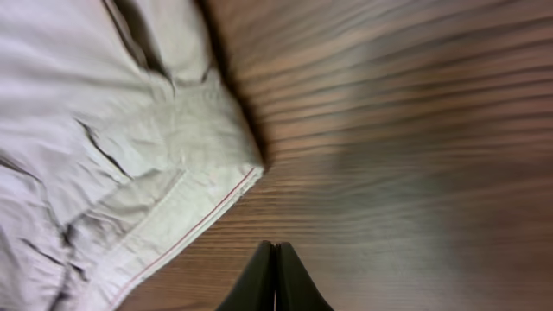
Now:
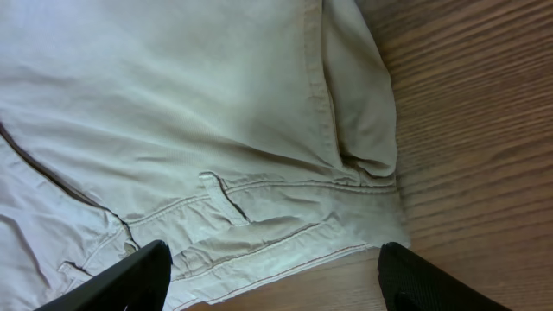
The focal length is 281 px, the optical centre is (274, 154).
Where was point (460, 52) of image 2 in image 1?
out of view
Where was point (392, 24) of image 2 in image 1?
out of view
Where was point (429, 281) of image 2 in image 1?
on the gripper
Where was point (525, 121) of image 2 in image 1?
out of view
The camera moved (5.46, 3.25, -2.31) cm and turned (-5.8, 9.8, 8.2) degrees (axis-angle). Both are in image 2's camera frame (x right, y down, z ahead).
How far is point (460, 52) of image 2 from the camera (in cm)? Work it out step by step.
In image 1: out of view, so can't triangulate
Estimated depth ~ 14.8 cm
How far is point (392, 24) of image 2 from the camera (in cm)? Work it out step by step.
In image 1: out of view, so can't triangulate
Estimated depth ~ 14.7 cm
